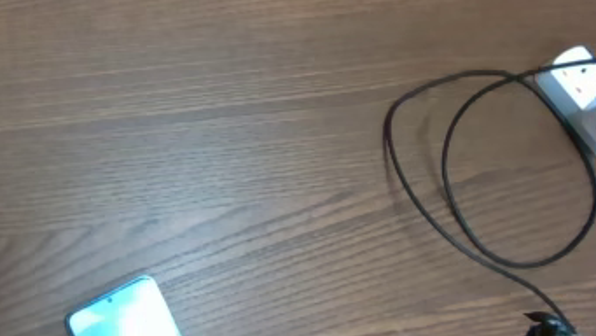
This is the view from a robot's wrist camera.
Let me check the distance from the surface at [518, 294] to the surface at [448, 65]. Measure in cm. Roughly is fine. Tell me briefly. Close to 24 centimeters.
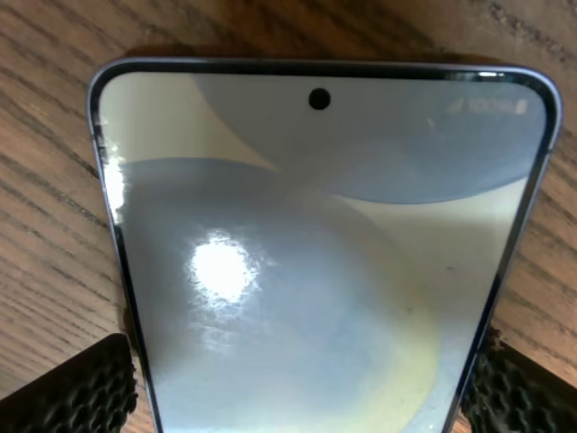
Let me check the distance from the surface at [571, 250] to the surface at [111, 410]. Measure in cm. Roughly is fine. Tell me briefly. Close to 10 centimeters.
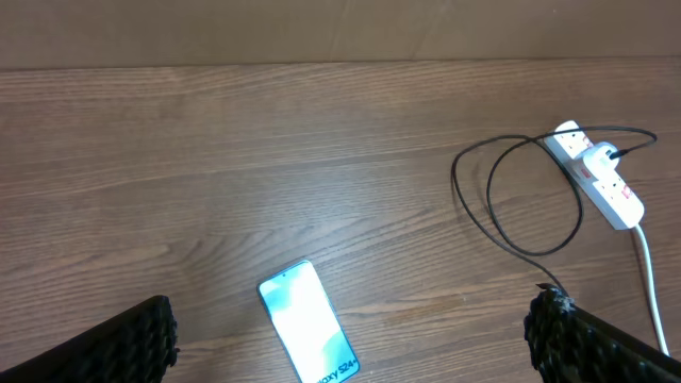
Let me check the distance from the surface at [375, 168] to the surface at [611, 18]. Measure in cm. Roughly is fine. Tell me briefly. Close to 48 centimeters.
